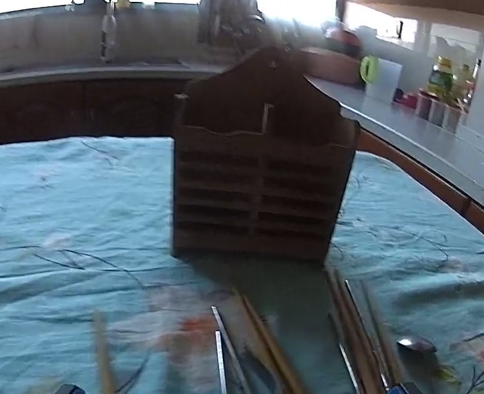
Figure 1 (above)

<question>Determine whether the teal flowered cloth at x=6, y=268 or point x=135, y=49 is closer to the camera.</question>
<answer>The teal flowered cloth at x=6, y=268</answer>
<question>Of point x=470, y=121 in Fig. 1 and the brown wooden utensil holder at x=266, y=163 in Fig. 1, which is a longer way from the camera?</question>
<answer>Point x=470, y=121 in Fig. 1</answer>
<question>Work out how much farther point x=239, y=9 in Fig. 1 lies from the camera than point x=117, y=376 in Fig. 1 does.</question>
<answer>Roughly 53.4 inches</answer>
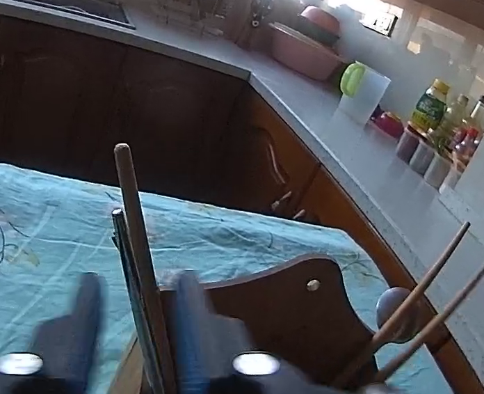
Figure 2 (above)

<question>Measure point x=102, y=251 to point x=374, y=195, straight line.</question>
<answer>Roughly 20.4 inches</answer>
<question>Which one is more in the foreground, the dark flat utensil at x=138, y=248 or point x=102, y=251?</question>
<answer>The dark flat utensil at x=138, y=248</answer>
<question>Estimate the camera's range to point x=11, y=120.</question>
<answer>Roughly 41.9 inches</answer>
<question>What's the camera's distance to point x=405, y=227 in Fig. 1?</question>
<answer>Roughly 18.0 inches</answer>
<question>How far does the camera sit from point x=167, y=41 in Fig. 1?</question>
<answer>Roughly 65.8 inches</answer>
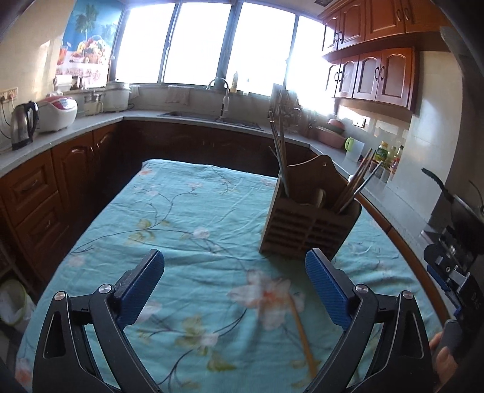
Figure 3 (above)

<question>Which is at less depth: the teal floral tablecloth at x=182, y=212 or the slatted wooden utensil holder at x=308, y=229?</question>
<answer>The slatted wooden utensil holder</answer>
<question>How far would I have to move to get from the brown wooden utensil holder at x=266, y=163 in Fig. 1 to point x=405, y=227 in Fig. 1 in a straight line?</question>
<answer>Roughly 9.9 inches</answer>
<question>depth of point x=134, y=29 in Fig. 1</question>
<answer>Roughly 63.5 inches</answer>
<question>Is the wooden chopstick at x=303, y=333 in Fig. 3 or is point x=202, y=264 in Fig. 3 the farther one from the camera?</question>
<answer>Point x=202, y=264 in Fig. 3</answer>
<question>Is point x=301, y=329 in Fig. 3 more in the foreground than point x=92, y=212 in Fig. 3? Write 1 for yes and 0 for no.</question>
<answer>1</answer>
